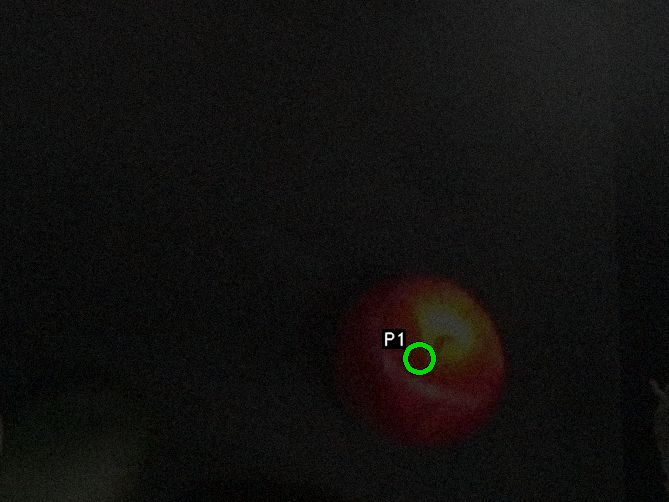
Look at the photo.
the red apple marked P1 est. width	8.7 cm
